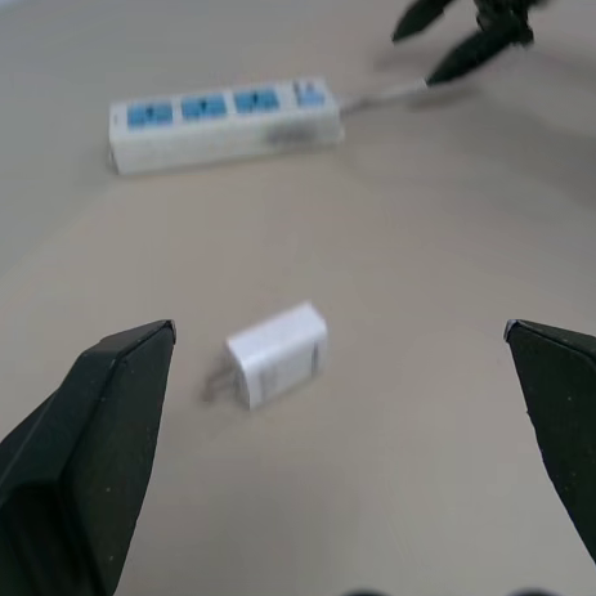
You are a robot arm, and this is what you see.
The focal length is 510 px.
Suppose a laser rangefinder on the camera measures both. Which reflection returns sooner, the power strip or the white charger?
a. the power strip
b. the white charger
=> b
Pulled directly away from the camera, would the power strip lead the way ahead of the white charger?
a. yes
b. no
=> a
